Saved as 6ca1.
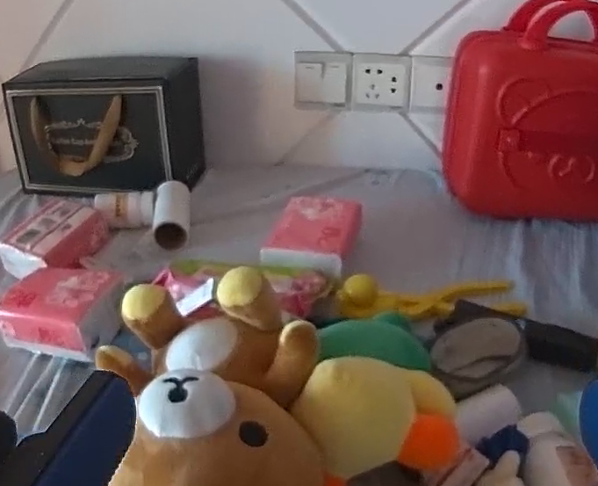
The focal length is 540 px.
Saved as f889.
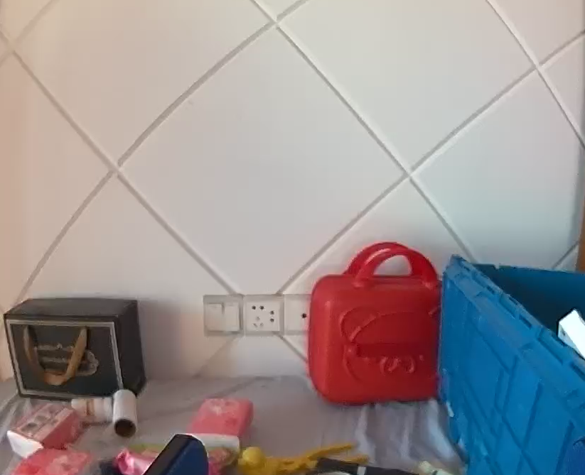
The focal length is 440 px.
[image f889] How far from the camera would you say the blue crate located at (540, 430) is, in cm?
27.1 cm.
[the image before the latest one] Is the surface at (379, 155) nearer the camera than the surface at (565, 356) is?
No.
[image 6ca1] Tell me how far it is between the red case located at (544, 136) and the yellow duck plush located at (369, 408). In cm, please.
Around 46.0 cm.
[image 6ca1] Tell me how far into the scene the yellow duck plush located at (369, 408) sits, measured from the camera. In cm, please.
It's 28.3 cm away.
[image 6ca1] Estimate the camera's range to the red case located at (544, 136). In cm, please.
Looks like 59.6 cm.
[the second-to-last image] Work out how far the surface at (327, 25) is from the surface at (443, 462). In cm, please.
Approximately 60.4 cm.
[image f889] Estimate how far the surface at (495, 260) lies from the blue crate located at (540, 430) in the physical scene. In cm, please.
That's roughly 71.6 cm.
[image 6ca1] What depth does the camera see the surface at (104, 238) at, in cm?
Somewhere near 65.3 cm.
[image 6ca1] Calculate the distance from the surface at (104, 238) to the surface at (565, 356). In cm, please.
Roughly 54.2 cm.
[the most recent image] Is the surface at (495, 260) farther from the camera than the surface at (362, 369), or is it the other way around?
Looks like the surface at (495, 260).
